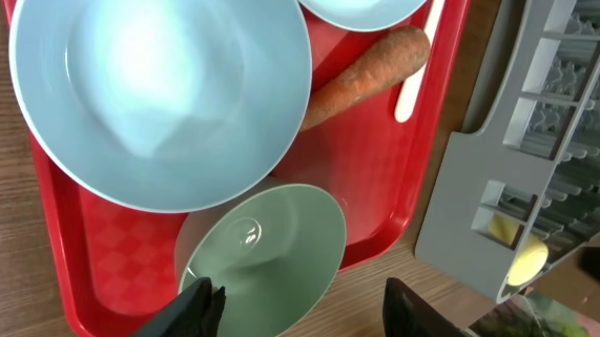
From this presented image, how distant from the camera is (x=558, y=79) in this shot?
30.0 cm

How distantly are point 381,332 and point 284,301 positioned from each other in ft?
0.88

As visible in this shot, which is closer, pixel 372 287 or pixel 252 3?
pixel 252 3

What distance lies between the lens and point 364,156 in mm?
295

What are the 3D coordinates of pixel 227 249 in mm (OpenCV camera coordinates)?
(-51, 58, 242)

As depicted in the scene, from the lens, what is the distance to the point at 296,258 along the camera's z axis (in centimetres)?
26.2

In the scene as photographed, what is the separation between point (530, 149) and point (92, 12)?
1.172ft

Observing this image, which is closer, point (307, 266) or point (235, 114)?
point (235, 114)

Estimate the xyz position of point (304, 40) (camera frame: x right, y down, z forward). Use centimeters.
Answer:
(0.2, -6.1, 16.4)

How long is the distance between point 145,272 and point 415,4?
25.3 centimetres

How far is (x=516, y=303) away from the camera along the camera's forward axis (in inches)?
86.78

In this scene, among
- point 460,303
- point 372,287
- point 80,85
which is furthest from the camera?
point 460,303

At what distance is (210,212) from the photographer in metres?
0.19

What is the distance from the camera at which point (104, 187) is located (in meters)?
0.14

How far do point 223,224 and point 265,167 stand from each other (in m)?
0.07

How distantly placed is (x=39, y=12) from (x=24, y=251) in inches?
4.86

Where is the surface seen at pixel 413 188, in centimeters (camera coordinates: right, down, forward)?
(11.4, 2.0, 34.0)

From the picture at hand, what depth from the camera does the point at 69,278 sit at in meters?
0.17

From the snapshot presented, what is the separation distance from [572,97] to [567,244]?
1.049ft

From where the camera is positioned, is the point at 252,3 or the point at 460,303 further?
the point at 460,303

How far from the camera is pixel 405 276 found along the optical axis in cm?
43.2

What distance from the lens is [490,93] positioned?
347 mm

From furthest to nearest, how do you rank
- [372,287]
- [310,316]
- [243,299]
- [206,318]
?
[372,287] > [310,316] > [243,299] > [206,318]
